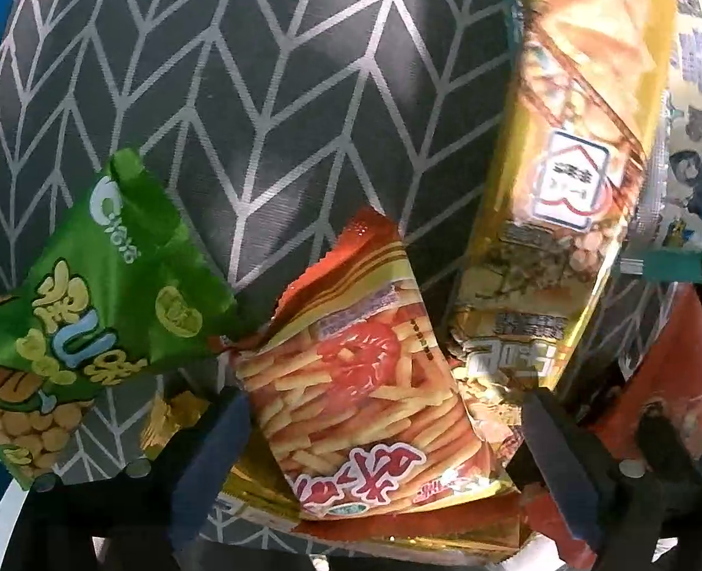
Prompt: From where this photo was taken, how far away is the tall gold packet at x=564, y=181 in cm? A rough figure will do.
Response: 9 cm.

Prompt: From where this photo was taken, how far away is the green bag at x=81, y=315 in cm? A rough figure will do.
Response: 9 cm.

Prompt: From where this photo was taken, how far away is the spot at x=218, y=132 in cm? A rough figure will do.
Response: 11 cm.

Prompt: From where this photo was taken, how far away is the spot at x=272, y=356 in cm? A rough figure will do.
Response: 11 cm.

